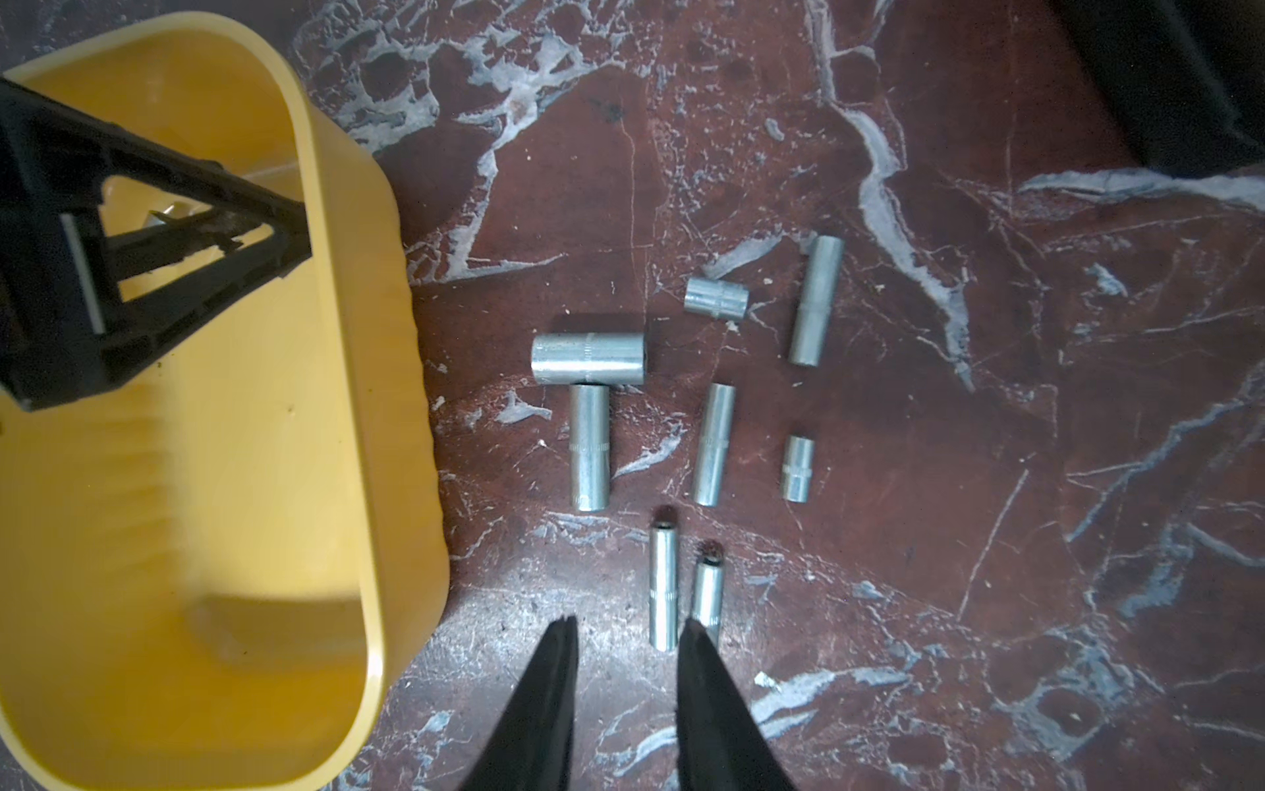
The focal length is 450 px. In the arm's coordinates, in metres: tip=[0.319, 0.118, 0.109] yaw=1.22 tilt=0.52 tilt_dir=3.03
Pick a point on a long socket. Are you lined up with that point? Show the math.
Long socket: at (827, 248)
Where the gripper would land: (653, 529)
Error right in the picture ≈ 0.067 m
Error up in the picture ≈ 0.104 m
Picture right, in the arm's axes = (cos(yaw), sin(yaw)) = (cos(1.22), sin(1.22)) = (0.344, 0.939)
Picture up, in the arm's axes = (-sin(yaw), cos(yaw)) = (-0.939, 0.344)
Move = error right · picture right + error up · picture up = 0.067 · (0.344, 0.939) + 0.104 · (-0.939, 0.344) = (-0.075, 0.099) m
Target = tip + move = (0.319, 0.118) + (-0.075, 0.099) = (0.244, 0.217) m
Length of the move = √((-0.075)² + 0.099²) = 0.124 m
Lined up (within 0.02 m)? 0.124 ≥ 0.02, so no
